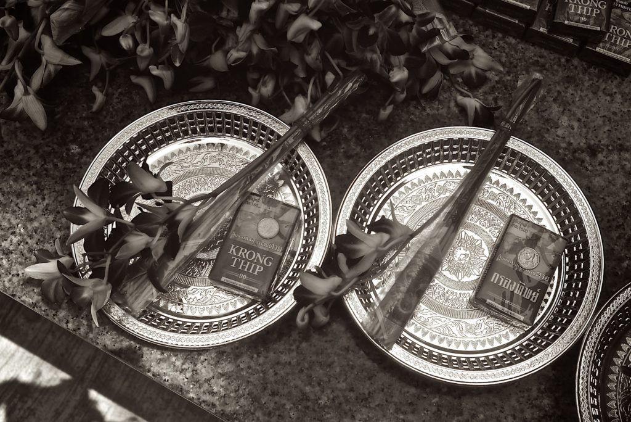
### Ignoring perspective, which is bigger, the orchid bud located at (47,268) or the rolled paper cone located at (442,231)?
rolled paper cone

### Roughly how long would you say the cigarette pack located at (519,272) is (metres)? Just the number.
0.087

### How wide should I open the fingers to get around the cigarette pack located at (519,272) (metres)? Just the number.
0.056

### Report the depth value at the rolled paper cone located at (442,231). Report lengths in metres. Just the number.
0.615

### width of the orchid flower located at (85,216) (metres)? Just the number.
0.035

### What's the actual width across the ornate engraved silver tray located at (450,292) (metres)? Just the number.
0.233

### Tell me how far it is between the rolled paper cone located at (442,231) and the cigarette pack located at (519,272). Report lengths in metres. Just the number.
0.075

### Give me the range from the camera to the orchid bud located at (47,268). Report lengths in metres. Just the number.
0.577

